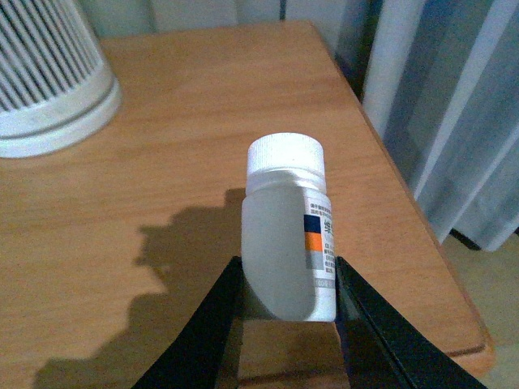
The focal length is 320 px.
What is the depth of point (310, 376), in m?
0.146
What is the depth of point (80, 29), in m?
0.232
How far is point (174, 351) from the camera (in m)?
0.064
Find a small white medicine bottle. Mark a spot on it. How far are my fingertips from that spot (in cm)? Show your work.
Where the fingertips would meet: pixel (285, 270), depth ~ 10.0 cm
Small white medicine bottle: pixel (287, 227), depth ~ 9.2 cm
Ahead = object depth - fingertip depth = 9.2 - 10.0 = -0.8 cm
Right of the fingertips ~ 0.0 cm
Down from the fingertips ~ -1.4 cm
Total distance = sqrt(ahead**2 + right**2 + down**2) = sqrt((-0.8)**2 + 0.0**2 + (-1.4)**2) = 1.6 cm
